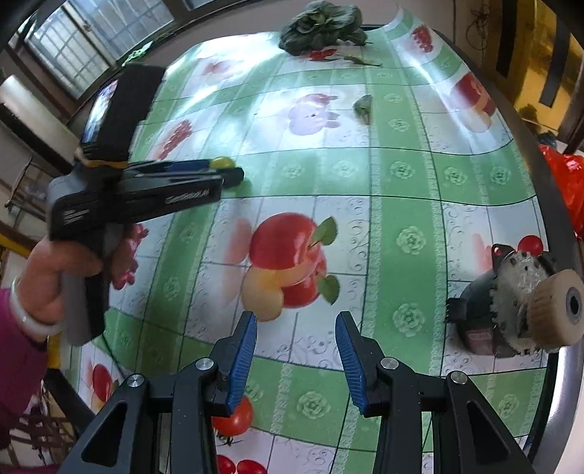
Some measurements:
The surface at (x=134, y=109) sits 3.9 in from the camera.
The surface at (x=404, y=124) sits deeper in the scene than the surface at (x=303, y=339), by 2.4 in.
Looking at the surface at (x=279, y=174) and the surface at (x=305, y=400), the one further back is the surface at (x=279, y=174).
In this image, the depth of the surface at (x=217, y=181) is roughly 6.2 in.
The surface at (x=306, y=388) appears at a camera distance of 5.5 in.
